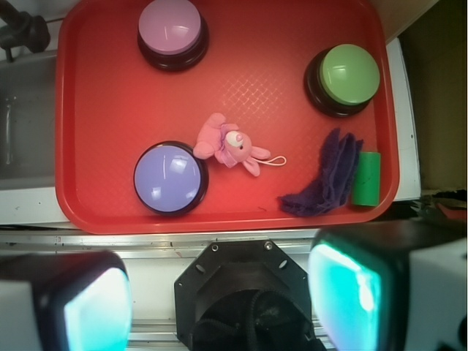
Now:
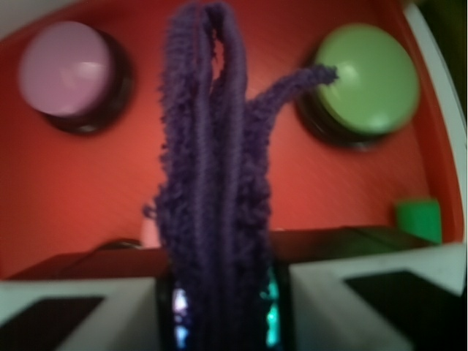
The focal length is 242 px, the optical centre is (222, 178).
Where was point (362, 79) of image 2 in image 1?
[348, 74]
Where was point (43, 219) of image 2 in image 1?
[121, 120]
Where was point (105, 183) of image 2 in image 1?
[173, 105]
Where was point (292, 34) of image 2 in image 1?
[312, 41]
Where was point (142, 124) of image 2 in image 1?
[207, 73]
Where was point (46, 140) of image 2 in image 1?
[136, 68]
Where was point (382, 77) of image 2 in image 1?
[359, 76]
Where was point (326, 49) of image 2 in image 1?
[331, 52]
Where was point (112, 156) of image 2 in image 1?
[182, 89]
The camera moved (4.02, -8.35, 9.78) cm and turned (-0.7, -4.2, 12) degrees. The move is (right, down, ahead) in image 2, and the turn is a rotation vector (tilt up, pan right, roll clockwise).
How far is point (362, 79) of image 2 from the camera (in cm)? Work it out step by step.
Same point in image 1: (348, 74)
Lens distortion: too large to triangulate
Estimated depth ~ 15.0 cm
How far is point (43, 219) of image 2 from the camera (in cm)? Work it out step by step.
Same point in image 1: (121, 120)
Lens distortion: too large to triangulate
Estimated depth ~ 19.6 cm
